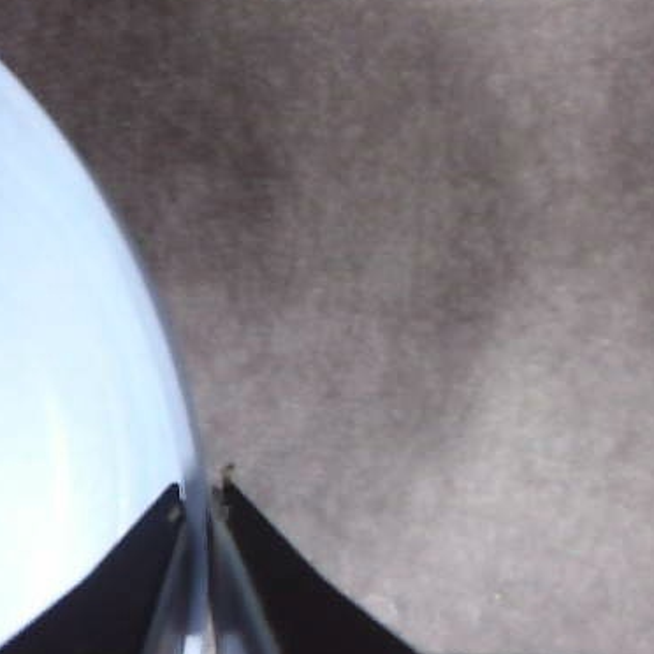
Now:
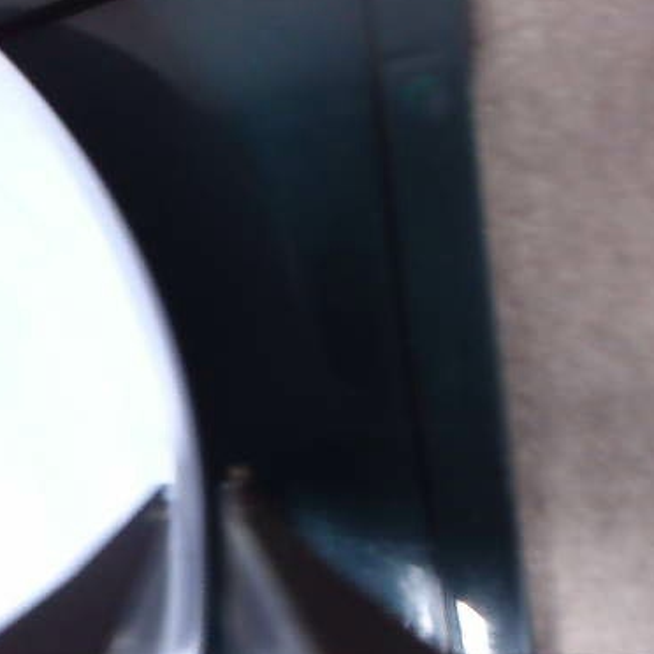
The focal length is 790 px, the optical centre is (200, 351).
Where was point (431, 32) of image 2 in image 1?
out of view
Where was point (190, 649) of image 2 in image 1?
moved
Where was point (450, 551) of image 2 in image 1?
out of view
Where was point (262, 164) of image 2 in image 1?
out of view
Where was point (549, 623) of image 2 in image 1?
out of view
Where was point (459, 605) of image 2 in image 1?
out of view
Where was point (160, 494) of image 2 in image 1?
on the gripper
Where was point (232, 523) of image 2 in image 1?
on the gripper
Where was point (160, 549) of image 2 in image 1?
on the gripper
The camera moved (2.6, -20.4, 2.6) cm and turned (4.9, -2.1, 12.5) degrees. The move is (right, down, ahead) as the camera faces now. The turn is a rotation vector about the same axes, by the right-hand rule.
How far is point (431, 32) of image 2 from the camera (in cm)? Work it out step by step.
Match in image 1: out of view, so can't triangulate
Depth ≈ 11.3 cm
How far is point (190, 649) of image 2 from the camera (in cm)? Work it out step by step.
Match in image 1: it moved, so can't triangulate
Depth ≈ 12.2 cm
